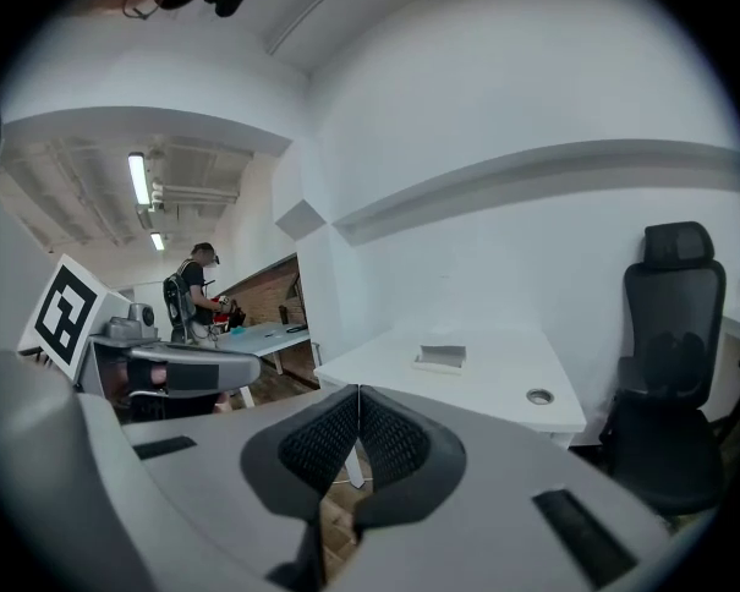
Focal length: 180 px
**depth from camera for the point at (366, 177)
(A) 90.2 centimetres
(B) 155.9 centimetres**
A

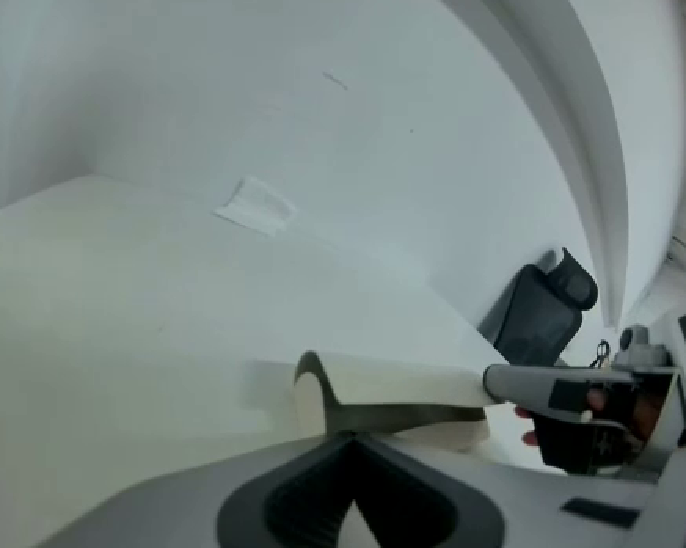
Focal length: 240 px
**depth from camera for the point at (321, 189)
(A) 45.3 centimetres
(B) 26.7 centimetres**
A

